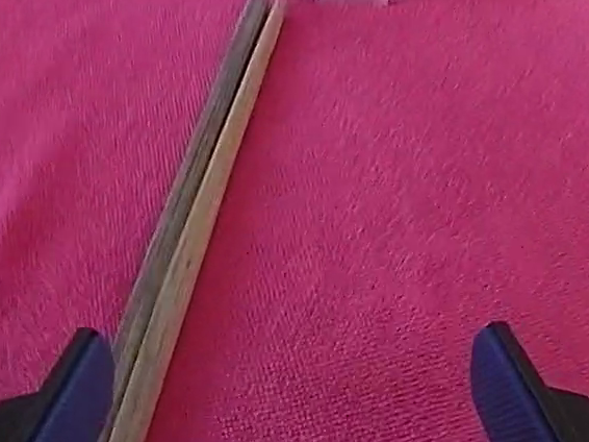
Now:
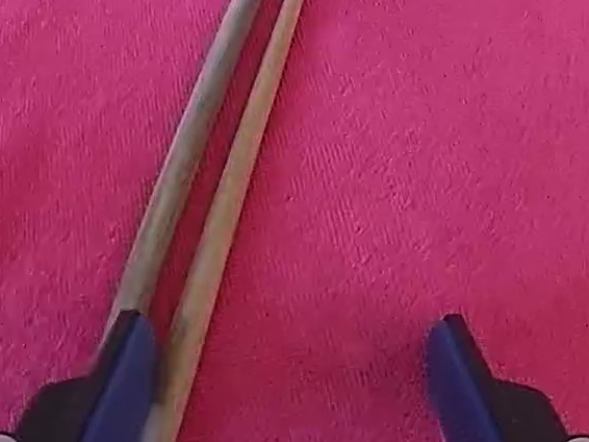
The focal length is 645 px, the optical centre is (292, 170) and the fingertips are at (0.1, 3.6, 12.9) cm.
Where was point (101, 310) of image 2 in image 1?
[130, 281]
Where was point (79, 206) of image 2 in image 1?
[112, 199]
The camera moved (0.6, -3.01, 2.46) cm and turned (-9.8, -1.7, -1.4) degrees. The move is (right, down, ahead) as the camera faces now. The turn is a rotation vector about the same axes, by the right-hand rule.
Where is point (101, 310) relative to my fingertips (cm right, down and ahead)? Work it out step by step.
Match in image 1: (130, 281)
Lens distortion: small
Corrected for the turn = (130, 281) rotated by (9.8, 1.7, 1.4) degrees = (151, 166)
Parallax in y = 166 - 310 = -144 px
Pixels from centre = 166 - 170 = -4 px
Depth = (focal length × move down - pixels from centre × move ahead) / parallax = (645 × (-3.01) - (-4) × 2.46) / (-144) = (-1941.45 - (-9.84)) / (-144) = -1931.61 / (-144) = 13.4 cm
Right of the camera ≈ -4.2 cm
Down from the camera ≈ 3.0 cm
Offset = (right, down, depth) - fingertips = (-4.2, 3.0, 13.4) - (0.1, 3.6, 12.9) = (-4.3, -0.6, 0.5) cm
Between the fingers? maybe
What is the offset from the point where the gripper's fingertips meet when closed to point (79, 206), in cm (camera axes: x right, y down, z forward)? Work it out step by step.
Match in image 1: (112, 199)
Lens distortion: small
Corrected for the turn = (112, 199) rotated by (9.8, 1.7, 1.4) degrees = (132, 84)
Parallax in y = 84 - 206 = -122 px
Pixels from centre = 84 - 170 = -86 px
Depth = (focal length × move down - pixels from centre × move ahead) / parallax = (645 × (-3.01) - (-86) × 2.46) / (-122) = (-1941.45 - (-211.56)) / (-122) = -1729.89 / (-122) = 14.2 cm
Right of the camera ≈ -4.9 cm
Down from the camera ≈ 0.8 cm
Offset = (right, down, depth) - fingertips = (-4.9, 0.8, 14.2) - (0.1, 3.6, 12.9) = (-5.0, -2.8, 1.3) cm
Between the fingers? no
